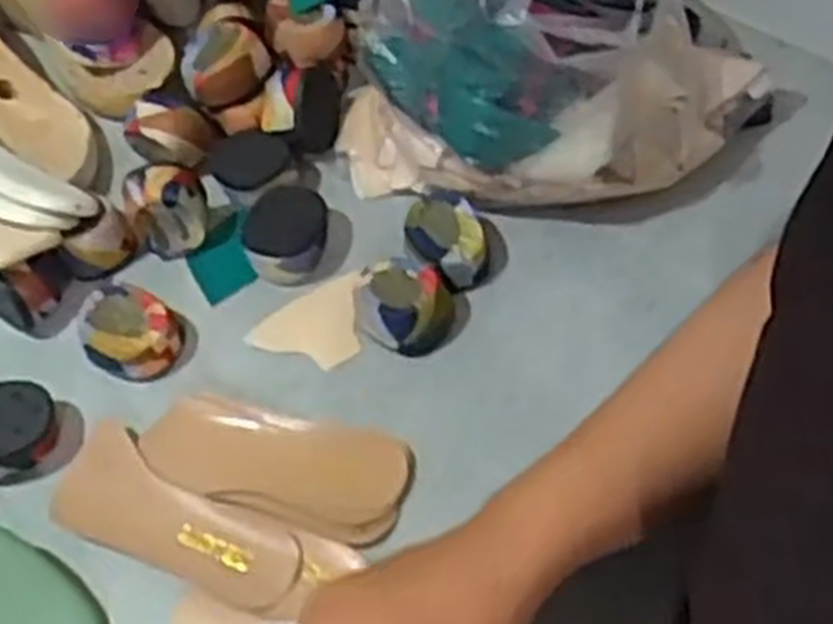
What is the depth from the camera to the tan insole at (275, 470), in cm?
64.4
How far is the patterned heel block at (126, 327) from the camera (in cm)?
69.6
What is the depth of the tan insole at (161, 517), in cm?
62.3
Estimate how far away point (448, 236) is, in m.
0.70
